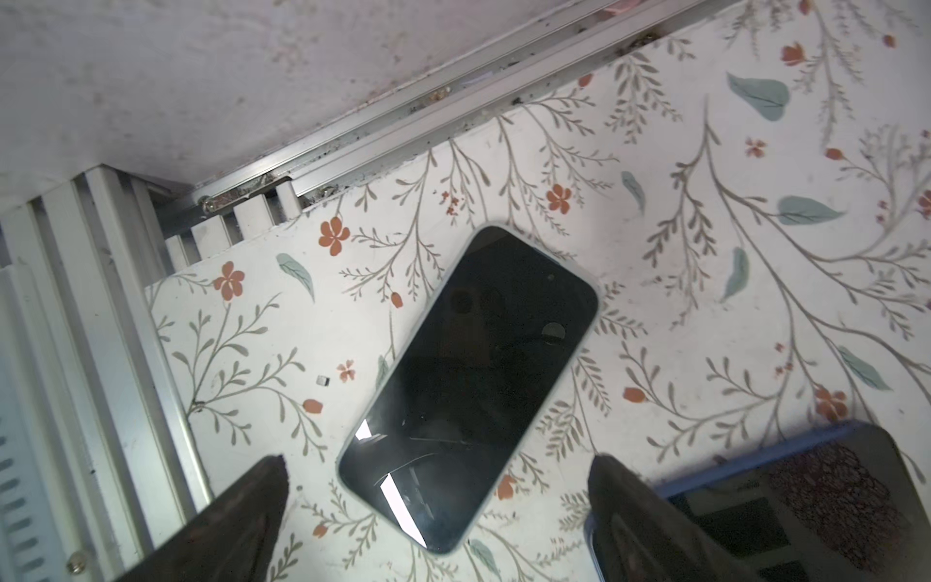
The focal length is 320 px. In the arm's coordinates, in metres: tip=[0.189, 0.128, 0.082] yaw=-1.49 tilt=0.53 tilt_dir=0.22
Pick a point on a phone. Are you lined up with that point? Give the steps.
Phone: at (434, 441)
Going straight down, the gripper lands at: (445, 407)
Error right in the image ≈ -0.005 m
Error up in the image ≈ -0.016 m
Image right, in the arm's axes = (cos(yaw), sin(yaw)) = (cos(-1.49), sin(-1.49)) = (0.081, -0.997)
Image up, in the arm's axes = (-sin(yaw), cos(yaw)) = (0.997, 0.081)
Move = error right * image right + error up * image up = -0.005 * (0.081, -0.997) + (-0.016) * (0.997, 0.081) = (-0.016, 0.004) m
Target = tip + move = (0.189, 0.128) + (-0.016, 0.004) = (0.173, 0.132) m
Length of the move = sqrt((-0.016)^2 + 0.004^2) = 0.016 m
Lined up (within 0.02 m)? 0.016 < 0.02, so yes
